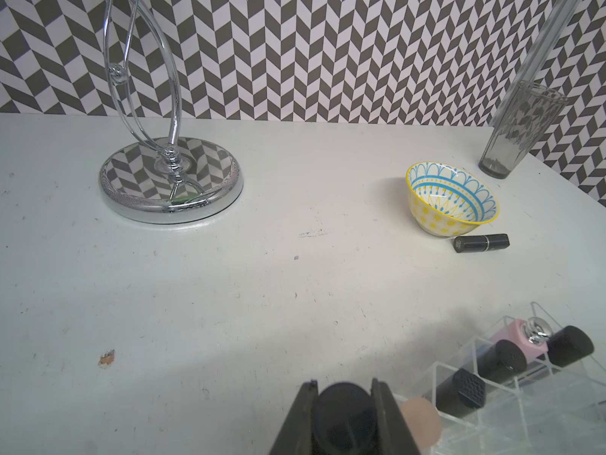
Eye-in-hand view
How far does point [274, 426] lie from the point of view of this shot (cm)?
17.5
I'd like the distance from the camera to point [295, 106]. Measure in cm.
51.6
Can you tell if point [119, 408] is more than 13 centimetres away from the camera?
Yes
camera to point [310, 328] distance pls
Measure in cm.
22.5
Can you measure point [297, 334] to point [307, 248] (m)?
0.096
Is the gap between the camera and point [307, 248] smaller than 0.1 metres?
No
